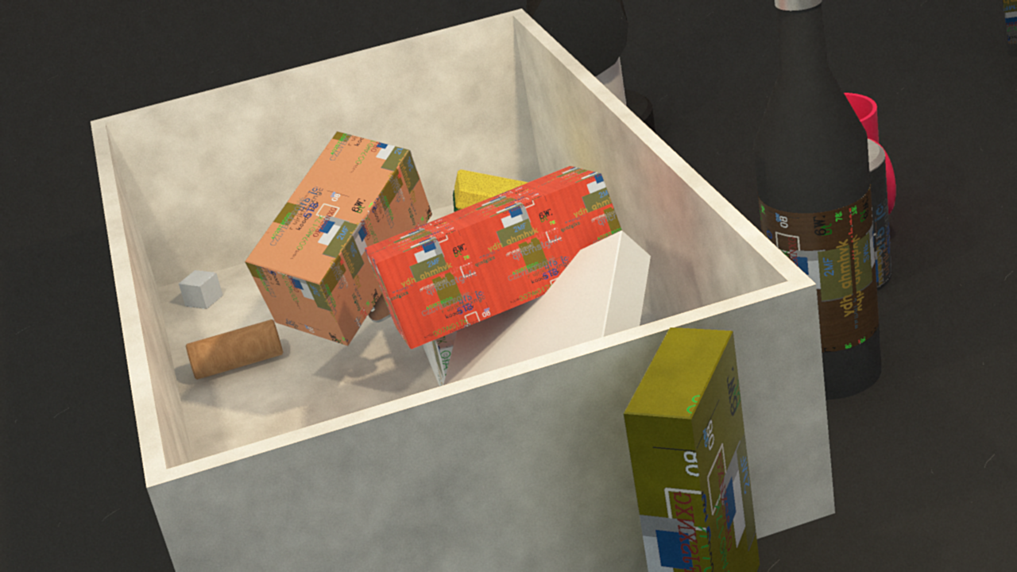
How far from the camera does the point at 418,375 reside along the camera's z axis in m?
1.226

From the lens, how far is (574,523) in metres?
0.943

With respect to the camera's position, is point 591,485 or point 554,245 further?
point 554,245

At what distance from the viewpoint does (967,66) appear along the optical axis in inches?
61.97

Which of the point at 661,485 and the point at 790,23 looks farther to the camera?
the point at 790,23

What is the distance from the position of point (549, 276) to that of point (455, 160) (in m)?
0.444

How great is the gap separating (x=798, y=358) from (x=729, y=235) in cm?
10.7

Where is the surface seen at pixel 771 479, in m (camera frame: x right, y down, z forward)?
(0.164, 0.121, 0.973)

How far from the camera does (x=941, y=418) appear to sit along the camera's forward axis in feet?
3.506

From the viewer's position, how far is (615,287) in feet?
3.274

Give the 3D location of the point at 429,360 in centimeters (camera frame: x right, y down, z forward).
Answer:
(-6.3, 5.9, 123.6)

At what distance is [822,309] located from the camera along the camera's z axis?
1074 millimetres

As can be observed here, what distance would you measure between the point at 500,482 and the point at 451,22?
1133mm

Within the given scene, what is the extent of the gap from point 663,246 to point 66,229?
0.715 metres

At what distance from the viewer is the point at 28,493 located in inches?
46.36

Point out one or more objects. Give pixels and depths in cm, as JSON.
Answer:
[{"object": "box", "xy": [334, 235], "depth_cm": 114.3}, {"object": "cube", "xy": [200, 289], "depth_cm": 137.4}]

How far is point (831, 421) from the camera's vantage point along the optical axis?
1.087 metres

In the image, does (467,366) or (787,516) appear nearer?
(787,516)
